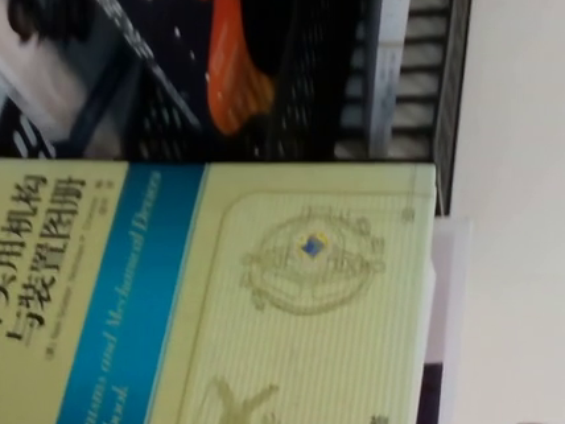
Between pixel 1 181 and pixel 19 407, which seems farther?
pixel 1 181

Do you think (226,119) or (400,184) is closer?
(400,184)

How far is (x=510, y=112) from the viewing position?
496 mm

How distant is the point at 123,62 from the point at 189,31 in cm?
13.6

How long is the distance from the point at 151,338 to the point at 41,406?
0.057 metres

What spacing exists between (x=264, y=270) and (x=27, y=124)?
192 millimetres

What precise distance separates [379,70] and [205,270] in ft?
0.473

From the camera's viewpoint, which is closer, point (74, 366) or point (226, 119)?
point (74, 366)

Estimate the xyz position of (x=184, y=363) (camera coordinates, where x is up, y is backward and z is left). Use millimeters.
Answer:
(-65, -340, 42)

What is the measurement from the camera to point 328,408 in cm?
31.7

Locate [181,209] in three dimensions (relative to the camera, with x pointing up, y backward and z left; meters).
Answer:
(0.001, -0.381, 0.048)

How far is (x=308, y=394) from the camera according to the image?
1.055ft

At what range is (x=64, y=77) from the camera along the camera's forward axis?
482mm

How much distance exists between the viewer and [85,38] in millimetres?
500

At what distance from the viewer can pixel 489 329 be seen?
0.434 m

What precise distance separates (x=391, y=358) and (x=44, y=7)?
289mm

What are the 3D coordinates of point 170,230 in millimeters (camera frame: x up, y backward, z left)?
(-9, -376, 53)

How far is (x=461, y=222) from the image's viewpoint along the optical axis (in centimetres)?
41.4

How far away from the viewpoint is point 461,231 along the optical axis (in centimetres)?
41.2

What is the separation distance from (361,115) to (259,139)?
2.76 inches

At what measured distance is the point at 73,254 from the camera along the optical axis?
1.251 feet
